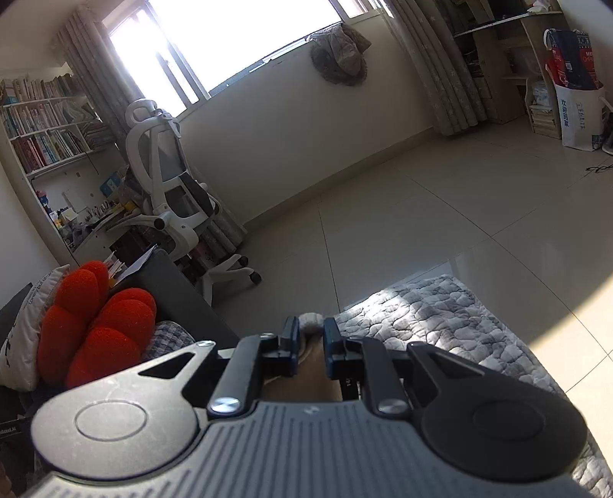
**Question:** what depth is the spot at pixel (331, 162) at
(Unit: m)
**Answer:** 2.00 meters

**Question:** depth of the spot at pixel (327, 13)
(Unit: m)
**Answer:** 1.51 meters

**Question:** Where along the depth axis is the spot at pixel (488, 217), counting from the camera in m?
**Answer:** 0.93 meters

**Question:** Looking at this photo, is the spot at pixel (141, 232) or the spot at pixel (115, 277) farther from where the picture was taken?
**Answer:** the spot at pixel (141, 232)

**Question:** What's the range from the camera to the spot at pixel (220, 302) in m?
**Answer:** 1.51 meters

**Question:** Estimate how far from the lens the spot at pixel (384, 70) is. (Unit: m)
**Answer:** 1.66 meters

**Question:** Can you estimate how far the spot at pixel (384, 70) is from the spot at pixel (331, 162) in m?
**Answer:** 0.81 meters

